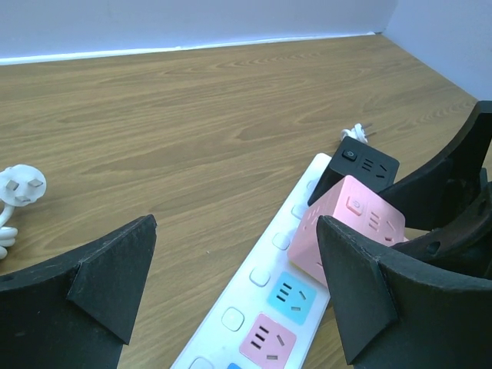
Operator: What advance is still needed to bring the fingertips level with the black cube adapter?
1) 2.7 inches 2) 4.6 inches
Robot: 2
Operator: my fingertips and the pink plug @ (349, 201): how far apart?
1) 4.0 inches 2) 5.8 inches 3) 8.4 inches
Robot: 1
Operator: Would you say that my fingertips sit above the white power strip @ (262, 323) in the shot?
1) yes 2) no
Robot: 1
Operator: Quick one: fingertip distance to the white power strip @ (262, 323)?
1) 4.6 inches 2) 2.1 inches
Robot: 1
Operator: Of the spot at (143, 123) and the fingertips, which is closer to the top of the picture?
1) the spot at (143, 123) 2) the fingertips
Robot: 1
